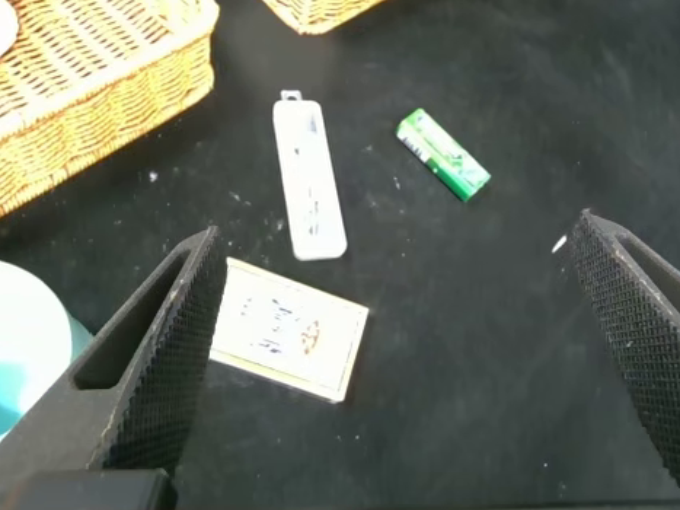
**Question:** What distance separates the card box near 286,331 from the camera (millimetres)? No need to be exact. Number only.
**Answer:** 289

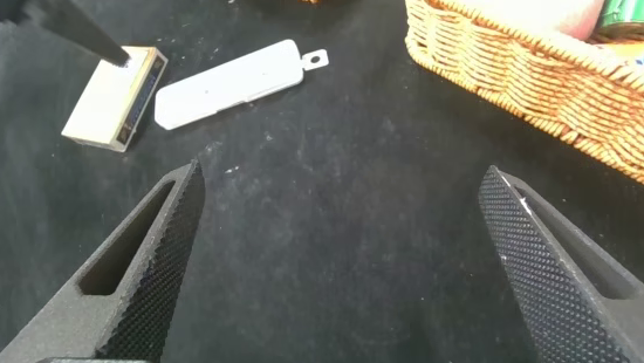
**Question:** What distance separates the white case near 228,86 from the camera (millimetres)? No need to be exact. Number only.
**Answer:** 300

